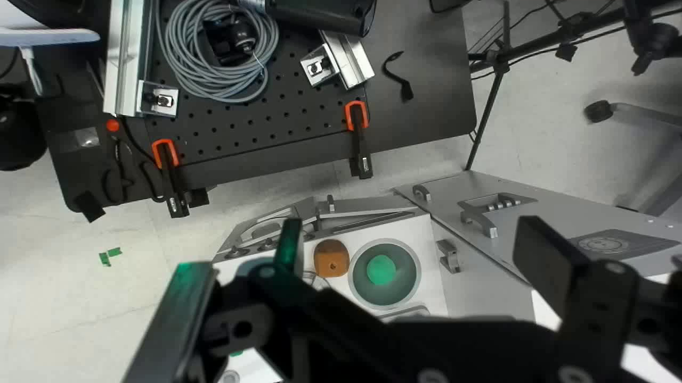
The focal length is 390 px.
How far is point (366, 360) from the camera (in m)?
0.07
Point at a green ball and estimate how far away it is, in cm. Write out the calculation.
Position in the image: (380, 266)
Endpoints: (370, 260), (391, 281)
Apparent size = sqrt((391 - 370)**2 + (281 - 260)**2) = 30 px
Physical size ~ 6.7 cm
Distance from the camera = focal length * physical size / apparent size = 390 * 6.7 / 30 = 87.1 cm
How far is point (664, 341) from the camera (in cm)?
11.3
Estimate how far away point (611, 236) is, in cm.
52.1
